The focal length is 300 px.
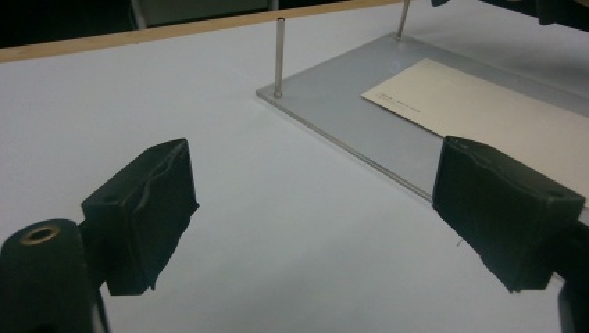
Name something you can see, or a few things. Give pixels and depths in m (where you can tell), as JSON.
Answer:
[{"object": "paper", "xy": [486, 103], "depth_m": 0.284}, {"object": "post", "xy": [279, 54]}, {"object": "plate", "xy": [360, 118], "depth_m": 0.254}]

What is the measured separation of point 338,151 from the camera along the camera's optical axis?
0.726 ft

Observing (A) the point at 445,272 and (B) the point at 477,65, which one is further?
(B) the point at 477,65

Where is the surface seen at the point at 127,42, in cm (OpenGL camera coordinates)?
(-21.2, 15.8, -38.1)

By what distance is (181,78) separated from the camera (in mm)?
288

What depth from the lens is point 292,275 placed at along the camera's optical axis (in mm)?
149

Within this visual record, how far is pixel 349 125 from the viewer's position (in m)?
0.246

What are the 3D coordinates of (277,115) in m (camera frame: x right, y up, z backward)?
(-0.013, 0.042, -0.252)

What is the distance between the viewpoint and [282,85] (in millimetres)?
288

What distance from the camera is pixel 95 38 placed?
392 mm

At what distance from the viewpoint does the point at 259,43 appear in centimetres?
36.1

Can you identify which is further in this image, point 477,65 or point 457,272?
point 477,65

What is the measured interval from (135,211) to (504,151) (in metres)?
0.258

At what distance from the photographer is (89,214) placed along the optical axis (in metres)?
0.064

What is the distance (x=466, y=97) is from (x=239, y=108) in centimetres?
21.6

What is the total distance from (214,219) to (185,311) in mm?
51

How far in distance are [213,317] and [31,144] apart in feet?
0.608

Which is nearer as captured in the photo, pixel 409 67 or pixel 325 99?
pixel 325 99
